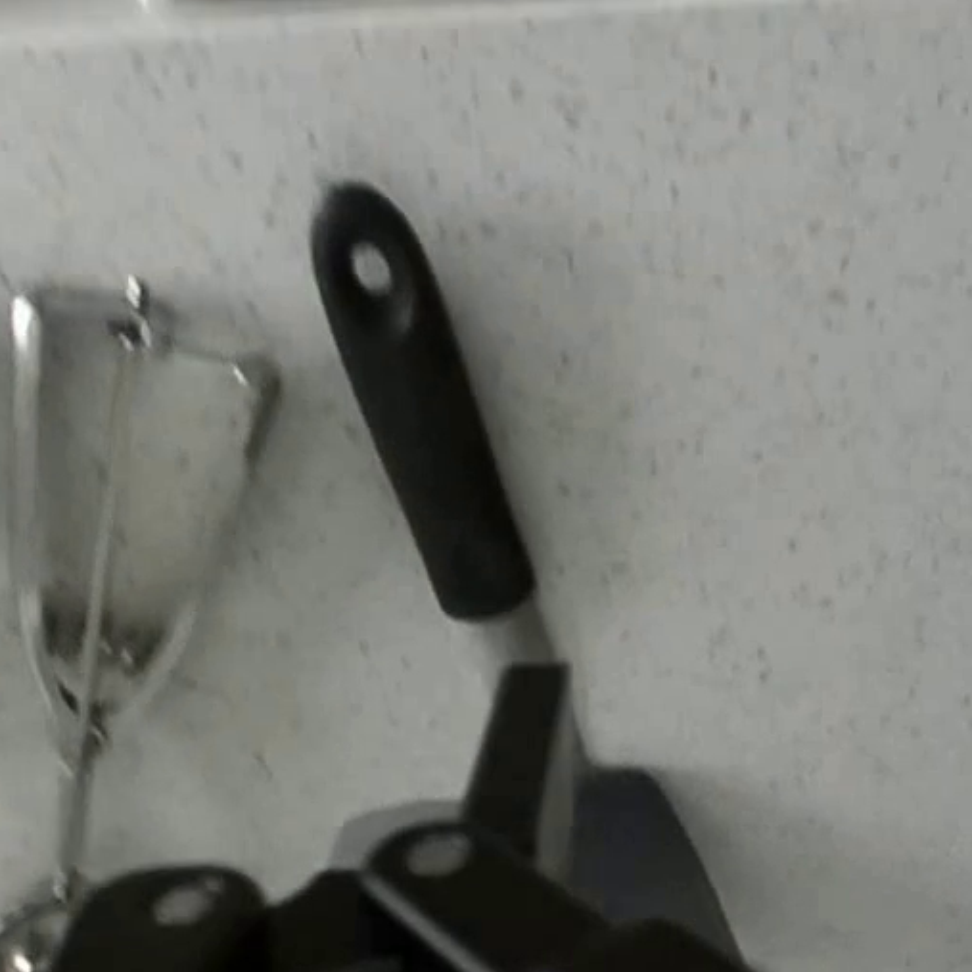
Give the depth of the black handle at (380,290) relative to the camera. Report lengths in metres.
Somewhere near 0.344 m.
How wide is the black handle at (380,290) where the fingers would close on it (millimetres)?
That'd be about 27 mm.
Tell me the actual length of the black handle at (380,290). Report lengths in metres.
Maybe 0.121 m.
